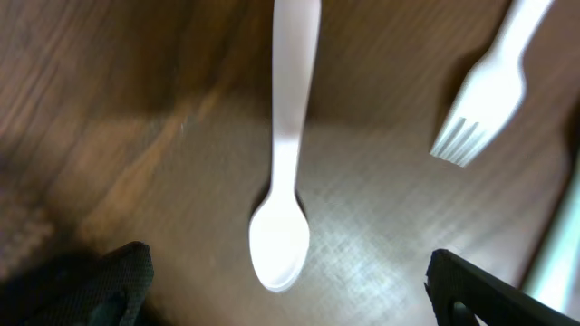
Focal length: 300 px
[request] Quick one: lateral offset from the jaws to the spoon near (278, 225) (mm)? Count left as positive.
[reply] 5
[request] Would the gripper have to move left or right to meet the fork near (492, 91)?
[reply] right
[request] The fork near (492, 91) — how far ahead of the fingertips along the approach axis (mm)?
[reply] 67
[request] which way in the cam pic up or down so the jaws face the fork near (492, 91)
[reply] up
[request] Camera distance of the spoon near (278, 225) (mm)?
[reply] 169
